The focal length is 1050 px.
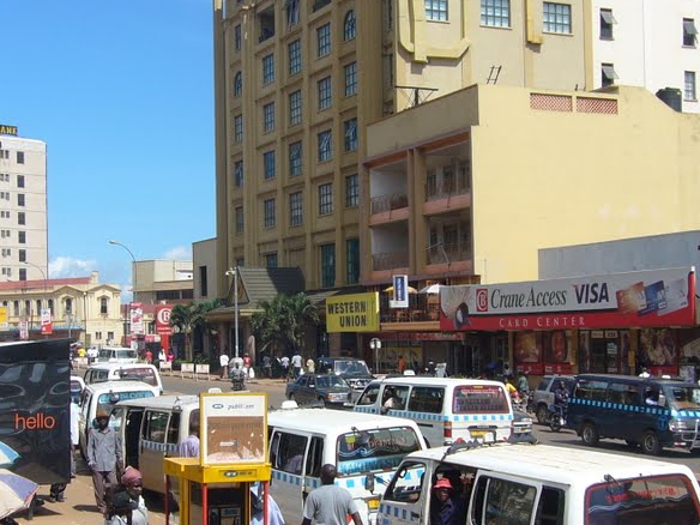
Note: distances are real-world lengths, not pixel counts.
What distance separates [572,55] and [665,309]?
2529cm

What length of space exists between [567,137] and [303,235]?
19.4 meters

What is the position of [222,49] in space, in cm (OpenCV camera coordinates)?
(-891, -1477, 7389)

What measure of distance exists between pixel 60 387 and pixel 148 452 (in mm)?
1922

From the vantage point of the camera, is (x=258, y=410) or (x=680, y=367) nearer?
(x=258, y=410)

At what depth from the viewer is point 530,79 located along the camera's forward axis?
56489mm

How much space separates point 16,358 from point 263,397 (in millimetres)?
8457

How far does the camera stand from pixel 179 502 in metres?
10.5

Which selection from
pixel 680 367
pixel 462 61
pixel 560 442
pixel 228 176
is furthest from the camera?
pixel 228 176

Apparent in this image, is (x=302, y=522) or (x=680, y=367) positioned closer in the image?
(x=302, y=522)

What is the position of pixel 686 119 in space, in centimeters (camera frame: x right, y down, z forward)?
(1634, -692, 5215)

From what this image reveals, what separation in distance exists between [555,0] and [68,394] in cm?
4599

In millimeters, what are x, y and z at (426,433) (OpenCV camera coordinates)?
(1488, 3343, 20420)

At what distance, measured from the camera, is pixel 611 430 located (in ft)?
84.1

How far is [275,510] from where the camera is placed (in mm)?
10677

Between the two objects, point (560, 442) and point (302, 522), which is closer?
point (302, 522)

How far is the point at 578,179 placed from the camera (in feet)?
162

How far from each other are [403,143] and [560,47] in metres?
11.6

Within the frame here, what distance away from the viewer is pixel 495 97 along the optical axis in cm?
4731

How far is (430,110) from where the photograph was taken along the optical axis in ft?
165

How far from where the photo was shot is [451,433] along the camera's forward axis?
19.8m

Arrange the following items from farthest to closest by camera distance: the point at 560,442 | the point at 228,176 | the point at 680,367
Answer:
the point at 228,176 → the point at 680,367 → the point at 560,442

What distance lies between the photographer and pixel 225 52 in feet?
238
